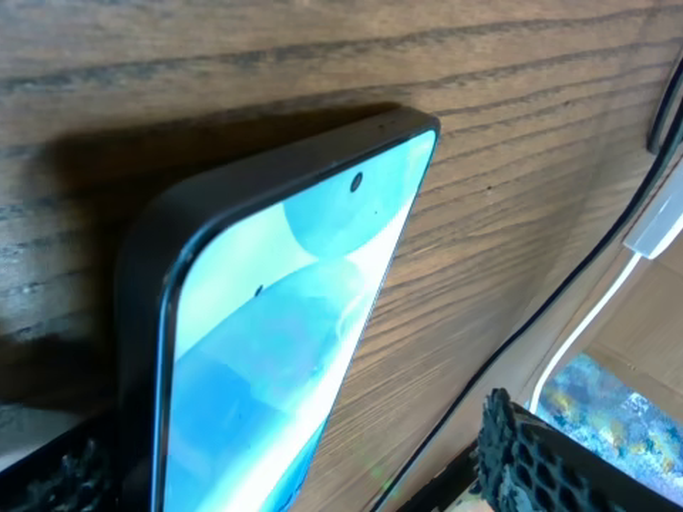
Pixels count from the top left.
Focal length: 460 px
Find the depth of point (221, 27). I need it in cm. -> 6.2 centimetres
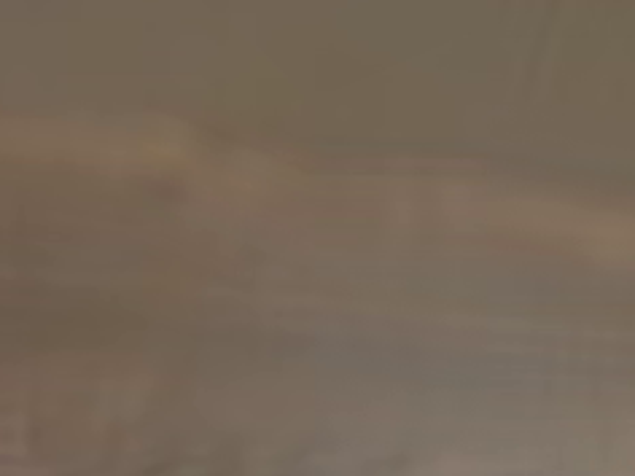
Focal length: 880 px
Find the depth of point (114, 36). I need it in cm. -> 60.2 centimetres
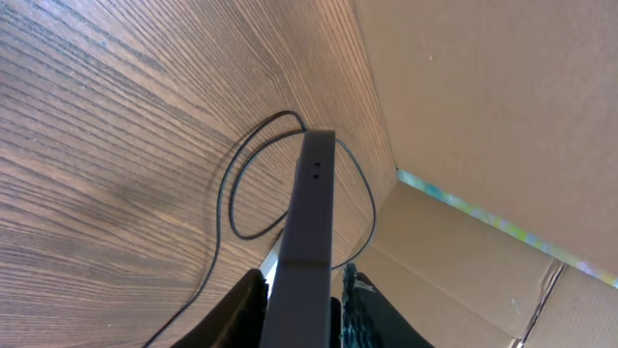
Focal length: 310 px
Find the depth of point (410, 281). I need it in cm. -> 83.0 centimetres
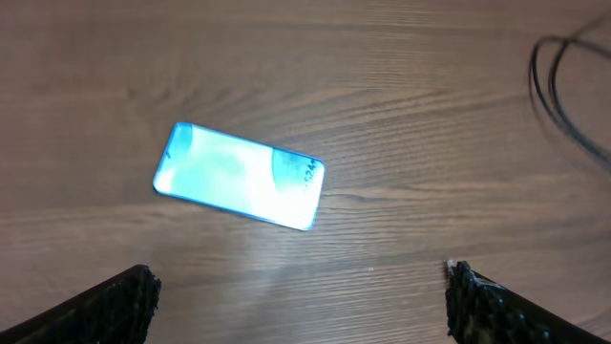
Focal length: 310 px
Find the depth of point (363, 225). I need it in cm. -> 32.7 centimetres
